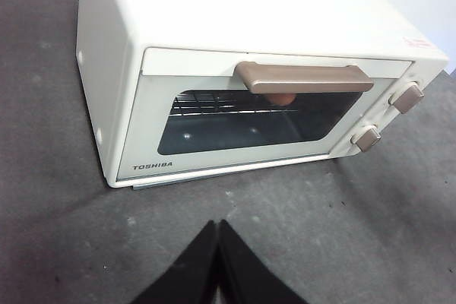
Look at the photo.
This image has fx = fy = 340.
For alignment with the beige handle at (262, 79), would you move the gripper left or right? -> Right
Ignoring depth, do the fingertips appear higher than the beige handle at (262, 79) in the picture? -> Nope
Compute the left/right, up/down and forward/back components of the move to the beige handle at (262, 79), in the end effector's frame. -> Right by 32 mm, up by 28 mm, forward by 153 mm
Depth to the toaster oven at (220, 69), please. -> About 265 mm
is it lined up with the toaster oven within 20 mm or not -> Nope
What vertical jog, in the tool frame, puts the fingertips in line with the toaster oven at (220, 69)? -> Up by 34 mm
